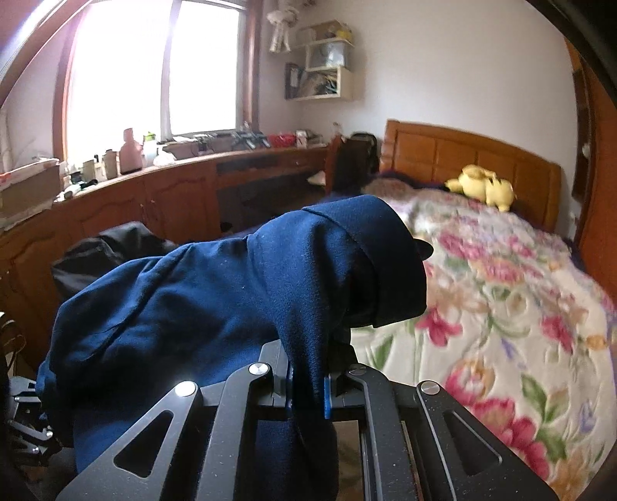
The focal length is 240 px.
If you measured straight from the floral bedspread at (501, 301) to pixel (152, 219) with a ruler, what would you get?
1: 1275 millimetres
2: 2446 millimetres
3: 665 millimetres
1
Can you see whether pixel (358, 187) or the floral bedspread at (501, 301) is farther from the camera?
1: the floral bedspread at (501, 301)
2: pixel (358, 187)
2
Depth estimate for pixel (152, 219), please.
1: 3222 millimetres
2: 913 millimetres
3: 1715 millimetres
4: 486 millimetres
2
how far is it pixel (358, 187) to pixel (196, 335)
1: 808 millimetres
2: 1368 millimetres
3: 3922 millimetres
4: 2317 millimetres
2
I'd like to know the distance between pixel (116, 362) and pixel (476, 267).
1: 767 millimetres
2: 3466 millimetres
3: 1630 millimetres
4: 361 millimetres
1
What's the distance to pixel (476, 267) from the camera position?
1: 572 millimetres
2: 2642 millimetres
3: 1230 millimetres
1
Does pixel (363, 310) or pixel (196, 335) sit farther from the camera?
1: pixel (196, 335)
2: pixel (363, 310)
1
between pixel (116, 362) and pixel (413, 343) which is further from camera
1: pixel (116, 362)
2: pixel (413, 343)
2
